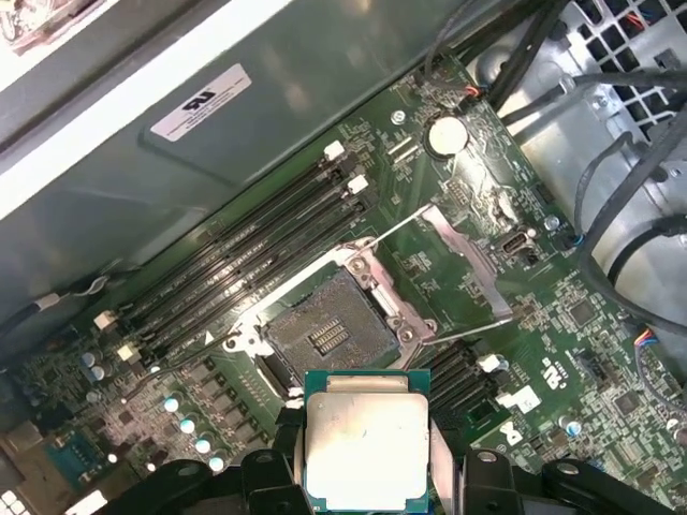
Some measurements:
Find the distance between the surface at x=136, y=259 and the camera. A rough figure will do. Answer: approx. 23 cm
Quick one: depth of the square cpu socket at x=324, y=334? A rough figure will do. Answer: approx. 23 cm
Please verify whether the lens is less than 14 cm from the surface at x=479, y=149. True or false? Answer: false
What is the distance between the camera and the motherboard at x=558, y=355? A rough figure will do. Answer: approx. 24 cm
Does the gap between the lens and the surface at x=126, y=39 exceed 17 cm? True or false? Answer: false
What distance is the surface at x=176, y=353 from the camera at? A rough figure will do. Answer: approx. 24 cm
